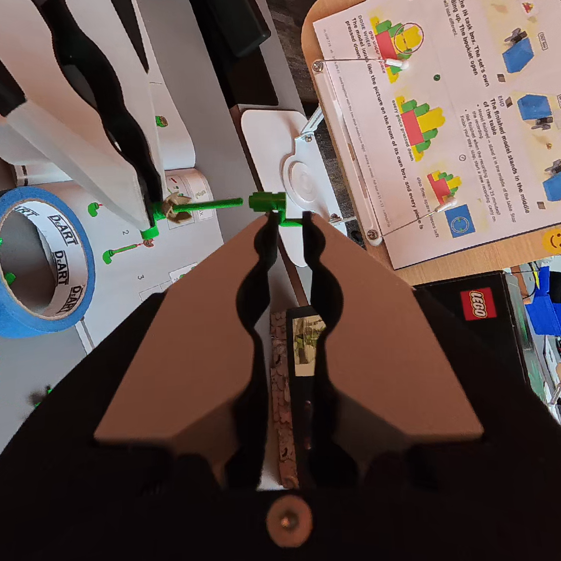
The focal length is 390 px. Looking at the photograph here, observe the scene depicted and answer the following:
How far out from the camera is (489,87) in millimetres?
364

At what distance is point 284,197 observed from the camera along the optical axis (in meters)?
0.150

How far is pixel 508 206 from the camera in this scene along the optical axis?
0.382 meters

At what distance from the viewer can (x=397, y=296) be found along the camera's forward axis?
3.66 inches

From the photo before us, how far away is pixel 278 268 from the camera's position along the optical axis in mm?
506

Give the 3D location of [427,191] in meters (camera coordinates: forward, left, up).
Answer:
(0.404, -0.161, 0.099)

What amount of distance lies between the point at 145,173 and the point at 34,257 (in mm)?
185

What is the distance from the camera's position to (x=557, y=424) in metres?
0.066

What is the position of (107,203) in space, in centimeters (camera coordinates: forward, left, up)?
(16.2, 7.0, 3.3)

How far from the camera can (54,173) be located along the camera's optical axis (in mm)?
320

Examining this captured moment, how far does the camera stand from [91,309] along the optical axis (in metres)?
0.330

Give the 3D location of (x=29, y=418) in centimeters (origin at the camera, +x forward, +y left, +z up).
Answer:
(7.1, 4.3, -2.3)

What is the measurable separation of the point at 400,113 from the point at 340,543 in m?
0.423

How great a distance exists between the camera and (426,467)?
2.44 inches
